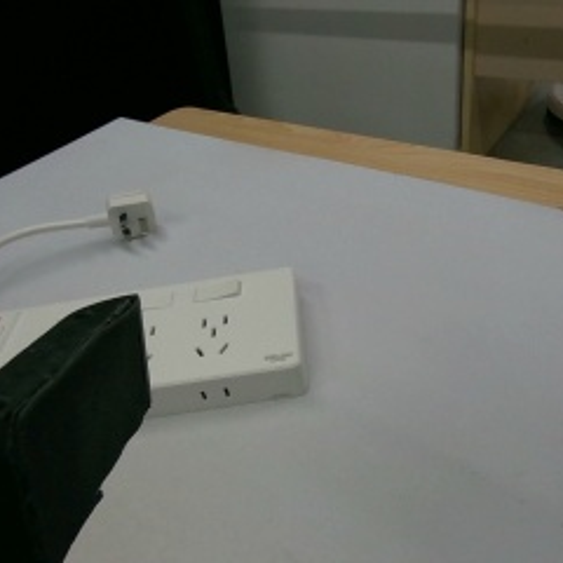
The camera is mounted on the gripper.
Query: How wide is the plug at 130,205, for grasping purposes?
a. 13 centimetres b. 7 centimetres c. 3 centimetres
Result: c
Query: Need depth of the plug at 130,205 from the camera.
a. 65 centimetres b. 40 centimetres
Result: b
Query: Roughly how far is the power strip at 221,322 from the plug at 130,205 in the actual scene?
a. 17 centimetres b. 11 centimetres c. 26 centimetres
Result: a
